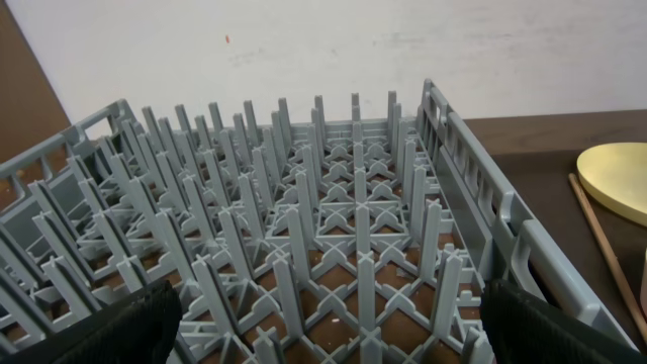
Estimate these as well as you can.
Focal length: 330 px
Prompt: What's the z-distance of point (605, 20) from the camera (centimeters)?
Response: 50.4 cm

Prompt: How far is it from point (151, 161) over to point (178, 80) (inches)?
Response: 7.4 in

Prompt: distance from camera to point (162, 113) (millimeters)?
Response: 609 mm

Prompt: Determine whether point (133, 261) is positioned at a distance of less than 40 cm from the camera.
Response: yes

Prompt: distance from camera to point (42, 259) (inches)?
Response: 13.1 in

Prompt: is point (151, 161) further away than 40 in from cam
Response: no

